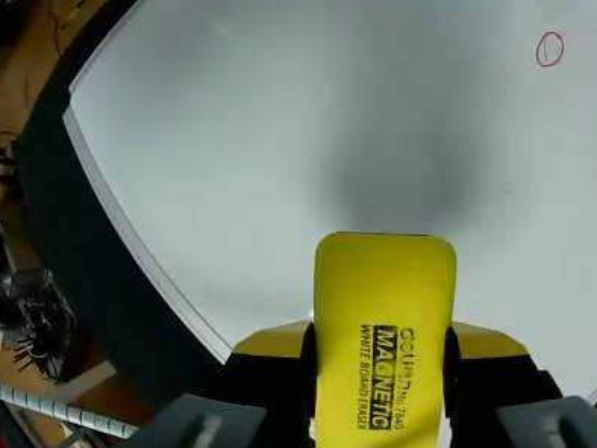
1. Compare the depth of point (329, 433) and point (488, 274). Which is farther? Tell me briefly.
point (488, 274)
2. Compare the depth of point (182, 164) and point (509, 100). Which is farther? Tell me briefly.
point (182, 164)
3. Less than 30 cm from the camera: is that where point (564, 367) is? Answer yes or no.
yes
